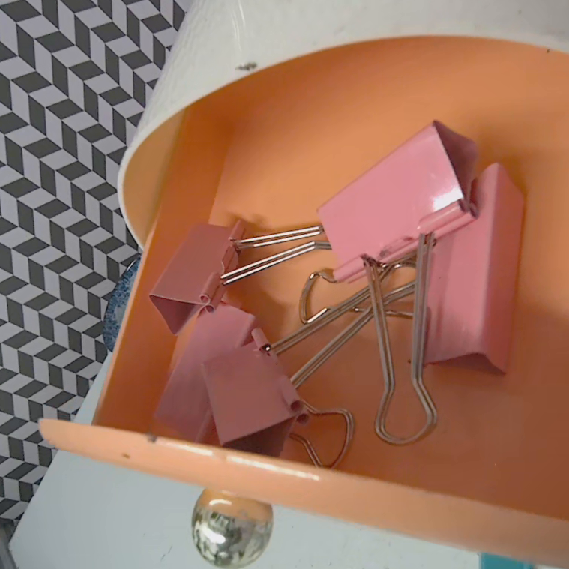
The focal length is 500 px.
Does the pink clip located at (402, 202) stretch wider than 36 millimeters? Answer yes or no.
no
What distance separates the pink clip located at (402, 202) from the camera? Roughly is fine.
15 centimeters
